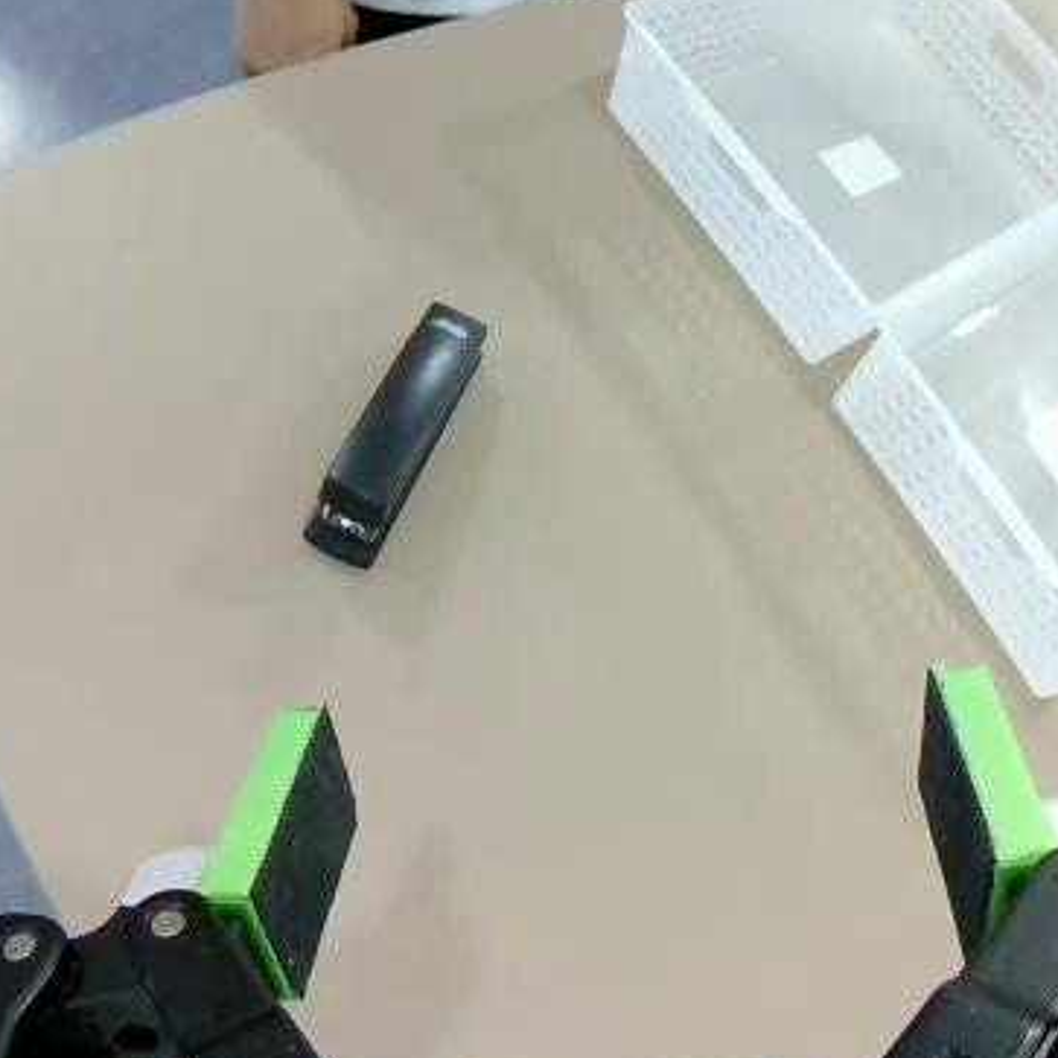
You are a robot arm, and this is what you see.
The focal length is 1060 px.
Input: Does the black stapler seen at (383,459) fit in 13 mm of space side to side? Yes or no?
Output: No
Input: Give me the depth of the black stapler seen at (383,459). Measure in millimeters. Answer in a sentence.
Output: The range from the camera to the black stapler seen at (383,459) is 412 mm.
